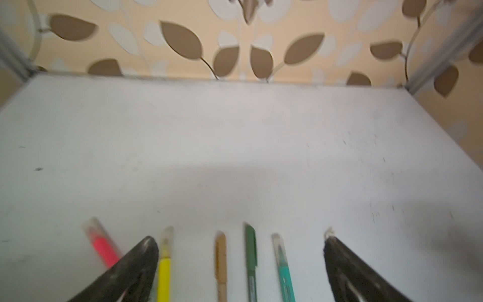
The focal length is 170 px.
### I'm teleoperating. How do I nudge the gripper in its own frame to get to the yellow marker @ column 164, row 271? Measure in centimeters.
10.8 cm to the left, 16.2 cm down, 7.7 cm forward

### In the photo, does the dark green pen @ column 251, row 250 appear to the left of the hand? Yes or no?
no

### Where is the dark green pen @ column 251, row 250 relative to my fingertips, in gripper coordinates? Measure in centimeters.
1.6 cm to the right, 15.8 cm down, 10.4 cm forward

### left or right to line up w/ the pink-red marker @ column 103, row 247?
left

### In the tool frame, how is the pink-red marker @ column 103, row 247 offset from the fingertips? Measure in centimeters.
20.3 cm to the left, 14.4 cm down, 10.0 cm forward

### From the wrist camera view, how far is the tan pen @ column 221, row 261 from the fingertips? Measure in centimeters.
18.7 cm

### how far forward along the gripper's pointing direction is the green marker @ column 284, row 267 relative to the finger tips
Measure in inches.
3.6 in

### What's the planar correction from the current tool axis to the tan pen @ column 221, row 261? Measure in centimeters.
2.8 cm to the left, 16.1 cm down

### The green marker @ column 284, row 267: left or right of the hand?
right

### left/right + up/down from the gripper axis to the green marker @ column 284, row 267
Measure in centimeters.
6.7 cm to the right, 17.8 cm down

